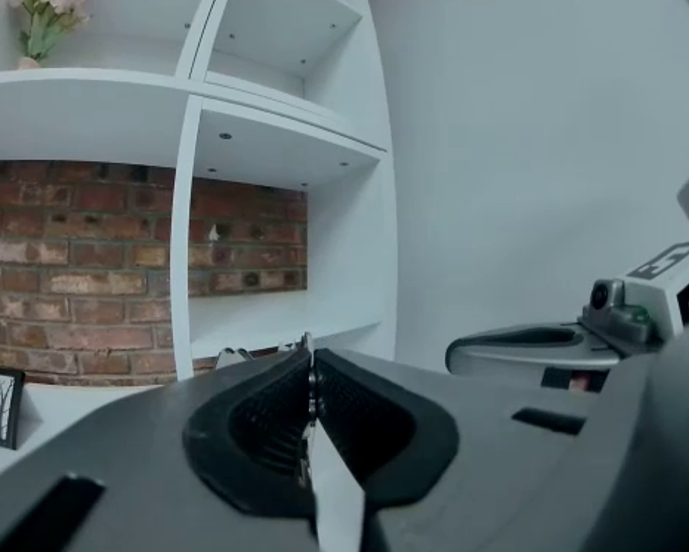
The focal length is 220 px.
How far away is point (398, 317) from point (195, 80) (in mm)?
752

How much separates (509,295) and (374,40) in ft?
2.06

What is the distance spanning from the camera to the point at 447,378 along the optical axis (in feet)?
0.24

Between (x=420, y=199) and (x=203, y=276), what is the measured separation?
0.63 meters

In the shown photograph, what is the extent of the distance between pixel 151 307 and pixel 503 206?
2.713ft

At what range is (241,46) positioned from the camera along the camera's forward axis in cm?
30.8

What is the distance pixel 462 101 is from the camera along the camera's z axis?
493 mm

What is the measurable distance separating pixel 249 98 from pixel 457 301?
0.63 m

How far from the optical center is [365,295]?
0.36 m

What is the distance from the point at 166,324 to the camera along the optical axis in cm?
38.7

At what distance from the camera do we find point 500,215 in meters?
0.49

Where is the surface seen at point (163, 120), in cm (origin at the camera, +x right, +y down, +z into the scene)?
(-21.0, -18.0, 17.0)

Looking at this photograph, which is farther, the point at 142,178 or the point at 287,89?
the point at 287,89

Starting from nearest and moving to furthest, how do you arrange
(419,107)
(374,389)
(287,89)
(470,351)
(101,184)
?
(374,389) → (470,351) → (101,184) → (287,89) → (419,107)

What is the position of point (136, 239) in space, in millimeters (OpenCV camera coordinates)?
(-416, -61, 330)

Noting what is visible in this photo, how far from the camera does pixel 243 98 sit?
17.1 centimetres

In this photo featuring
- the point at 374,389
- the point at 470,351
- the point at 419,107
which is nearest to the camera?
the point at 374,389

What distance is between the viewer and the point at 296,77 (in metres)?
0.44

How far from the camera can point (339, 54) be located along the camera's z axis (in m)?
0.34

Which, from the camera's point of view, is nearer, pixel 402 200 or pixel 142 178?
pixel 142 178

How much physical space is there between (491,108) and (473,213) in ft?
0.94

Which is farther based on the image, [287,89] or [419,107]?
[419,107]

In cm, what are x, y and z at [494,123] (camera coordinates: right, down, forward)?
(40.3, -36.8, 45.1)
